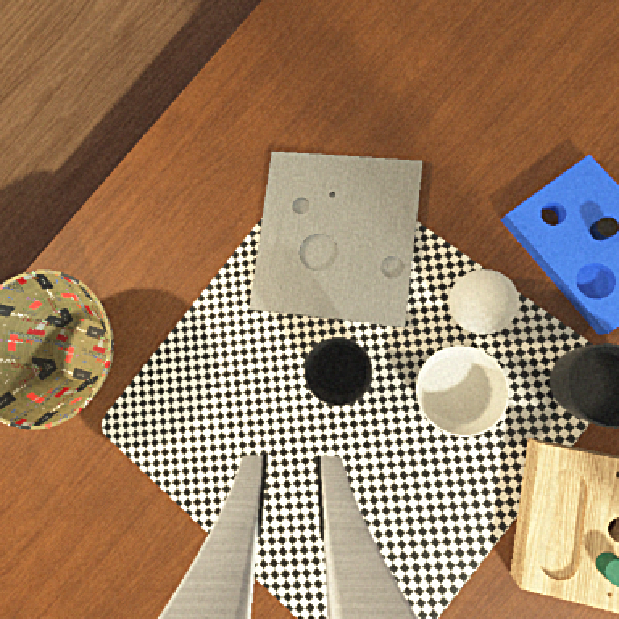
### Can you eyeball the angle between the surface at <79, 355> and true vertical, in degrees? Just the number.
90

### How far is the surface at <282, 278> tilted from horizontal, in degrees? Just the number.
0

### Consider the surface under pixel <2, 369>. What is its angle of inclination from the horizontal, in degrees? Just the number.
60

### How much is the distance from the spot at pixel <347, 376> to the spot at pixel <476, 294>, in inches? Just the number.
6

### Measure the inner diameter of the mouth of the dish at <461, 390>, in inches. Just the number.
3

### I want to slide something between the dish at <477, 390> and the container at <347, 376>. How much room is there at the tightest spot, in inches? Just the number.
2

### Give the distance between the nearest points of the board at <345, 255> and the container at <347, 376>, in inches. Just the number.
1

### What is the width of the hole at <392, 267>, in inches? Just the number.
1

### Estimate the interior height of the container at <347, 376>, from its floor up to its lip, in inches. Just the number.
3

